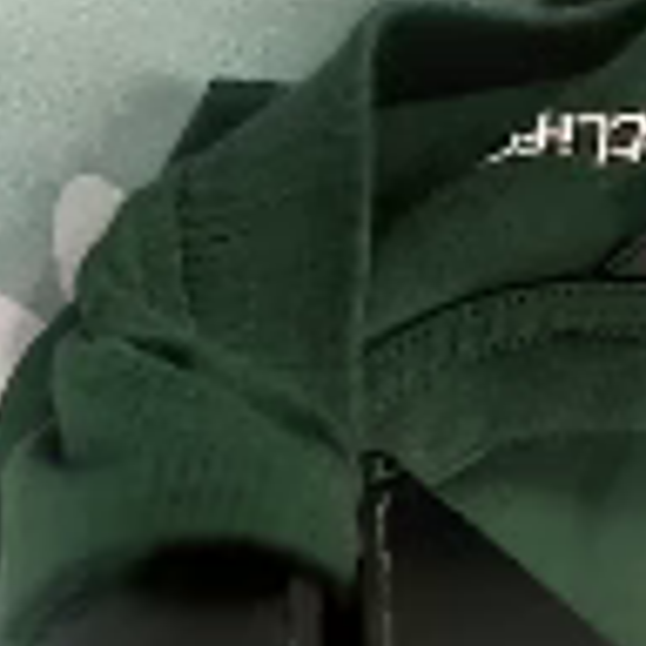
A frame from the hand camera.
1. How far does the camera sit from the spot at <57, 37> in m?
0.185m
2. Range to the spot at <158, 37> in m?
0.193m
3. the camera and the spot at <467, 37> more than 0.088m apart?
yes
4. What's the depth to the spot at <164, 50> in m?
0.195m
